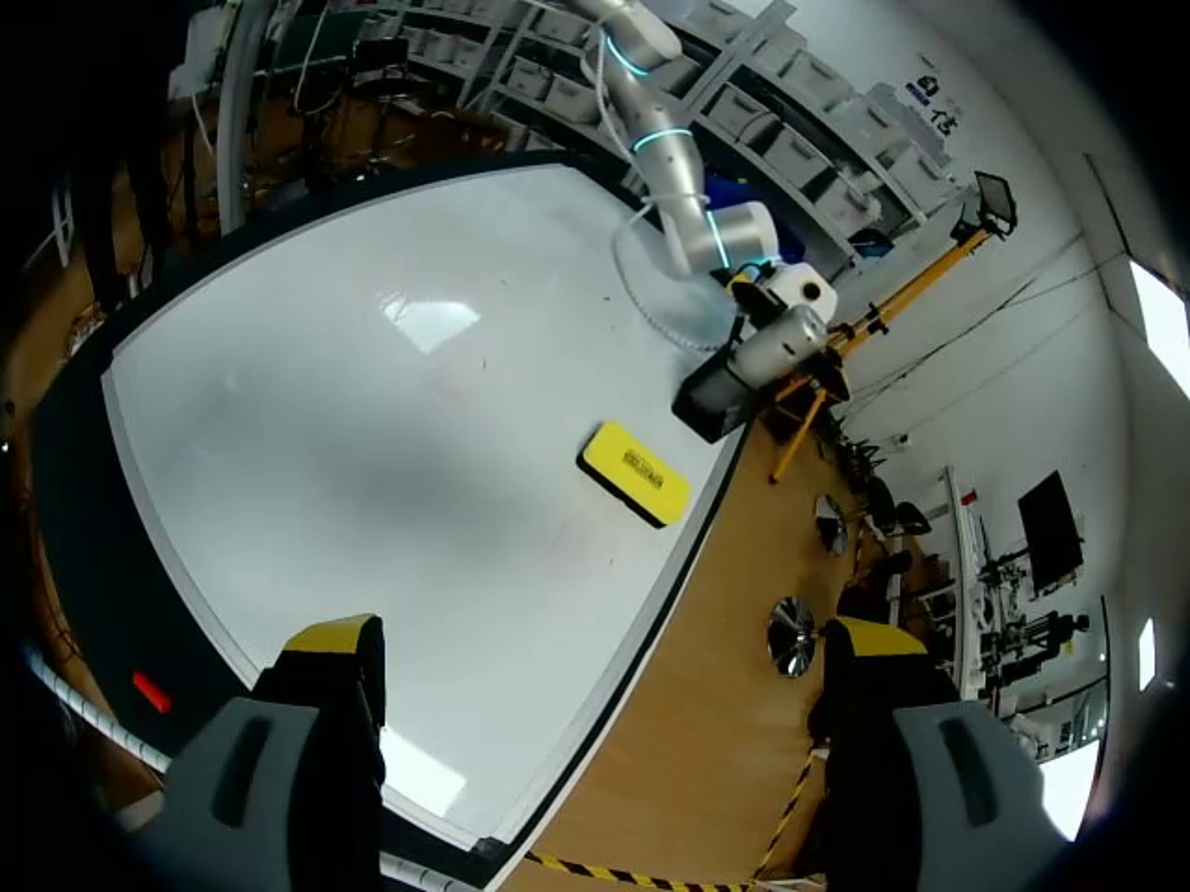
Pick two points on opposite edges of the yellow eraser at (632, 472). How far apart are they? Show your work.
Real size ≈ 11.6 cm
Edge pixels: (589, 436), (683, 515)
Size in pixels = √((683 − 589)² + (515 − 436)²) = 123 px
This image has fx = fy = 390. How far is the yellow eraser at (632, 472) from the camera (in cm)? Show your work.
Depth = focal length × real size ÷ size in pixels = 390 × 11.6 ÷ 123 = 36.8 cm
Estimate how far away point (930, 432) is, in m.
2.106
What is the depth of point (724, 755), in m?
1.073
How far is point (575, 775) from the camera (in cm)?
23.3
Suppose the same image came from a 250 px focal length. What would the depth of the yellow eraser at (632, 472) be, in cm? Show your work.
Depth = focal length × real size ÷ size in pixels = 250 × 11.6 ÷ 123 = 23.6 cm
